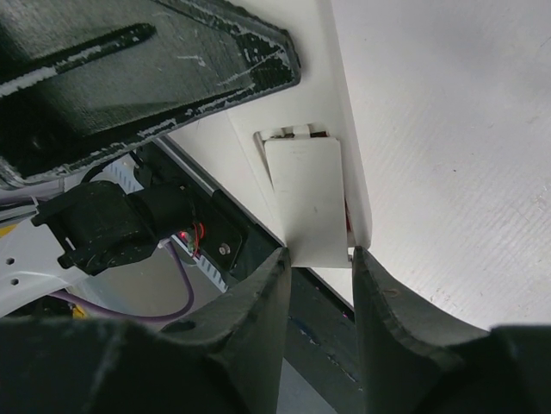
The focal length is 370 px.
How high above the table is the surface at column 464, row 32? approximately 0.0 cm
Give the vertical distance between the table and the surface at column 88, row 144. approximately 21.9 cm
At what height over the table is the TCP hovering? approximately 15.8 cm
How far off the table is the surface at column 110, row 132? approximately 21.5 cm
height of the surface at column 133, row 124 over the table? approximately 21.1 cm
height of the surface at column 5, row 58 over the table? approximately 22.8 cm
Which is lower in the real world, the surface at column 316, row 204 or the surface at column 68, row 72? the surface at column 316, row 204
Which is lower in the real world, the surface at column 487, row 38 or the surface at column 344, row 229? the surface at column 487, row 38
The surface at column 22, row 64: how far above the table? approximately 22.6 cm
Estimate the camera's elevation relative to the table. approximately 26.5 cm
